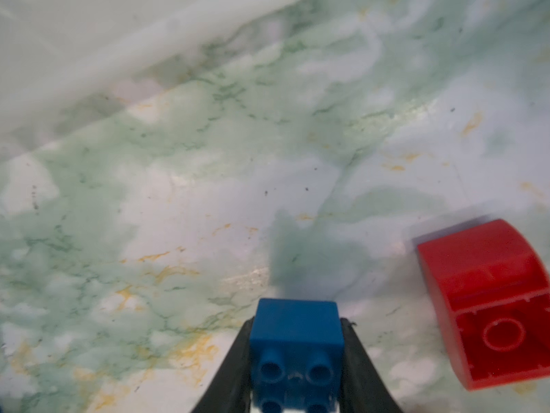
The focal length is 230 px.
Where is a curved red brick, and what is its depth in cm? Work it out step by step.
Pixel: (490, 297)
Edge pixels: (471, 227), (519, 382)
Span in the image = sqrt((519 - 471)^2 + (382 - 227)^2) = 162 px
Real span: about 5.8 cm
Distance from the camera = focal length * real span / span in the image = 230 * 5.8 / 162 = 8.2 cm
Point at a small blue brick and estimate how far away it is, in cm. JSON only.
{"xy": [295, 336], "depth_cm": 7.8}
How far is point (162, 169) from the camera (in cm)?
10.4
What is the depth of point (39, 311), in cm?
13.7
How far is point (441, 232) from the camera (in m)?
0.097
